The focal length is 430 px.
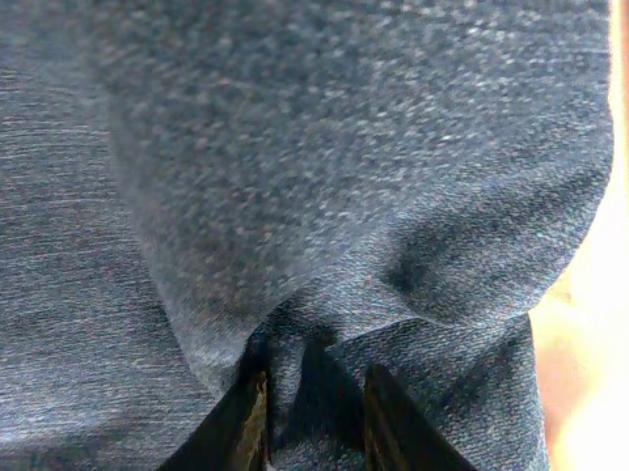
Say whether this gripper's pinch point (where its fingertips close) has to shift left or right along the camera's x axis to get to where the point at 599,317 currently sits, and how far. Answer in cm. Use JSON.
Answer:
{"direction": "right", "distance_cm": 16.0}

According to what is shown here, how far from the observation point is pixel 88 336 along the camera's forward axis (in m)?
0.174

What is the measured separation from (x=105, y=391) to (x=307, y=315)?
109 mm

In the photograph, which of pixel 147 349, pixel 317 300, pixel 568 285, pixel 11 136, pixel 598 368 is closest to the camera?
pixel 317 300

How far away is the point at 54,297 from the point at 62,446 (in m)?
0.064

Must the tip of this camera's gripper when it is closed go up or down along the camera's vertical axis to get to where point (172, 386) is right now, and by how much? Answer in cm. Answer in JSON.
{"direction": "down", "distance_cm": 3.0}

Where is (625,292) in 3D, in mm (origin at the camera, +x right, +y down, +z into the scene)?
(175, 32, 233)

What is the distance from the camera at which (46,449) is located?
0.578 feet

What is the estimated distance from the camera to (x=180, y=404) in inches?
7.09

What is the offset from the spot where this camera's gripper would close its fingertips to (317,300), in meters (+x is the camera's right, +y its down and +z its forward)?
(0.000, -0.015, 0.028)

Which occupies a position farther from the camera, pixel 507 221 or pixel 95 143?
pixel 95 143

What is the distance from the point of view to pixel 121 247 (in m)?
0.169

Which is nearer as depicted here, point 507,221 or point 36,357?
point 507,221

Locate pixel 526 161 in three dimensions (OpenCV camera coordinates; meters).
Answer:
(0.063, -0.022, 0.124)

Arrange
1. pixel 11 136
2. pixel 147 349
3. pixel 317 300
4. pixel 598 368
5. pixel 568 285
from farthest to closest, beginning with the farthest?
pixel 598 368, pixel 568 285, pixel 147 349, pixel 11 136, pixel 317 300

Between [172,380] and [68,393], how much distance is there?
42mm

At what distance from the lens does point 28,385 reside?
172 millimetres

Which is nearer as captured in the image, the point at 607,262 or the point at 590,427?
the point at 607,262

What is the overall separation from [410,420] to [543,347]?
0.668ft

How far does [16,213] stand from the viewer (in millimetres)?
160

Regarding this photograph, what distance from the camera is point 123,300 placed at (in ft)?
0.572

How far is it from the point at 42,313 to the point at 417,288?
14.6 cm

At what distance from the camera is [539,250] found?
0.405 feet

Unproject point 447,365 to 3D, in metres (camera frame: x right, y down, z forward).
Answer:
(0.041, 0.040, 0.131)

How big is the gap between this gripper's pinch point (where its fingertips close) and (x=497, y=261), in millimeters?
66

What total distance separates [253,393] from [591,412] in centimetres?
26.9

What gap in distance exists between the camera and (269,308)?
12.3cm
